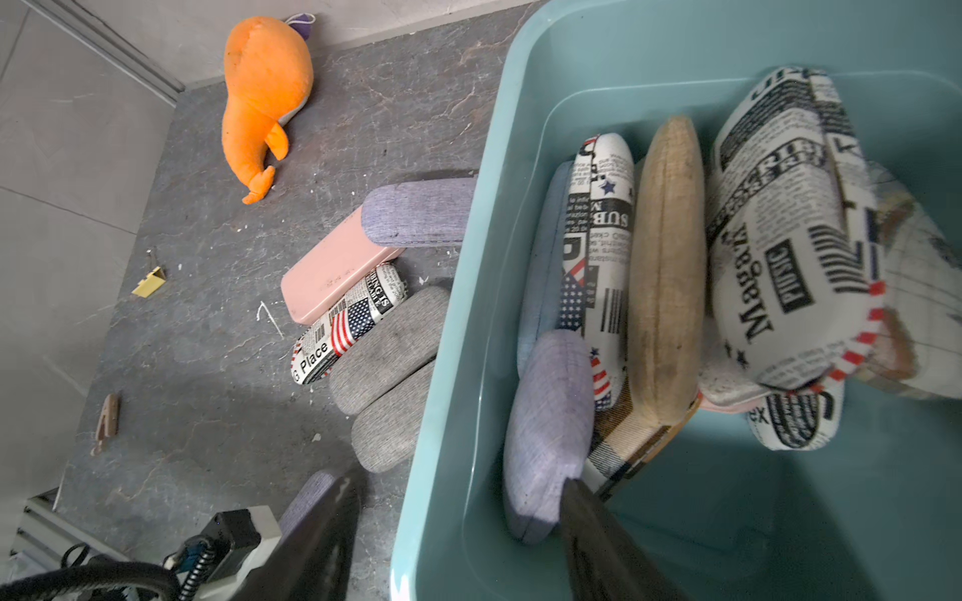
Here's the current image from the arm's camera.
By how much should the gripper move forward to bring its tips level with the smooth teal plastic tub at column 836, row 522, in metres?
0.056 m
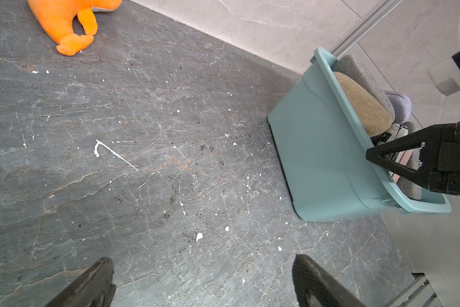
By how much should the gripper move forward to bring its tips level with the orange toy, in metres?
0.294 m
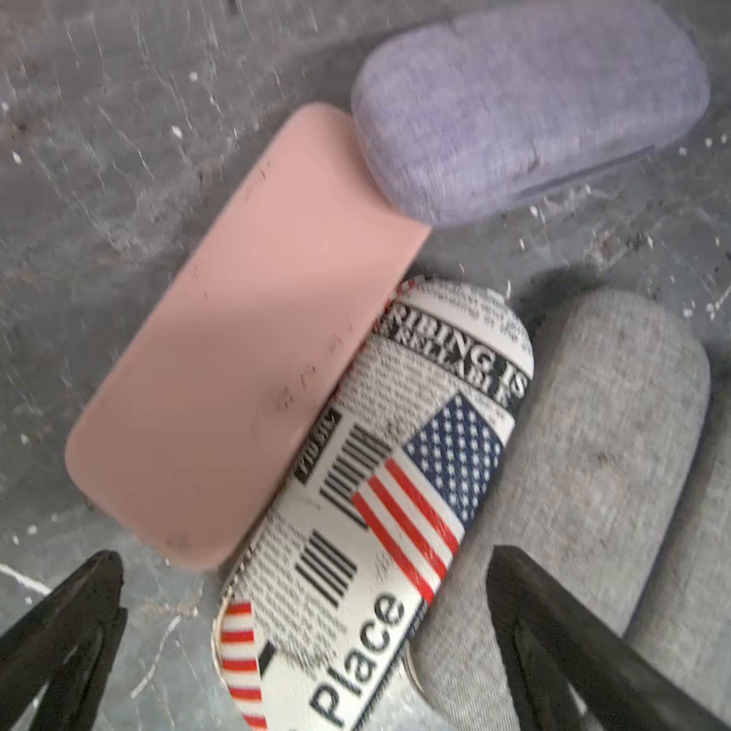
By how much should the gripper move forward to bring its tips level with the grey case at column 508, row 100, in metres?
0.089 m
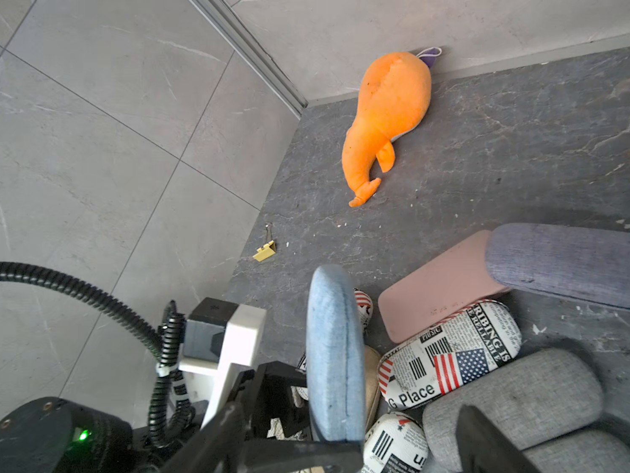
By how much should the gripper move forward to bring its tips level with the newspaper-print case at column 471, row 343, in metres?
0.157 m
